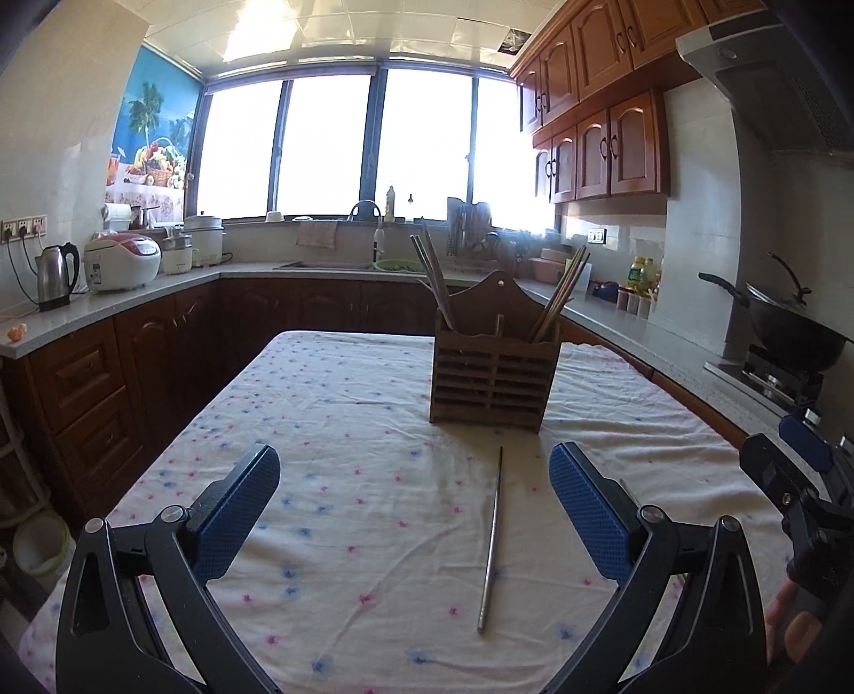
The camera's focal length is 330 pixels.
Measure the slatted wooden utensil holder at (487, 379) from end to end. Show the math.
Real span ≈ 19.0 cm
Edge pixels: (489, 424), (503, 272)
Apparent span = √((503 − 489)² + (424 − 272)²) = 153 px
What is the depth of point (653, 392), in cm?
50.3
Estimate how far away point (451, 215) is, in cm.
171.1
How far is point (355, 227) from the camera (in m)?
1.835
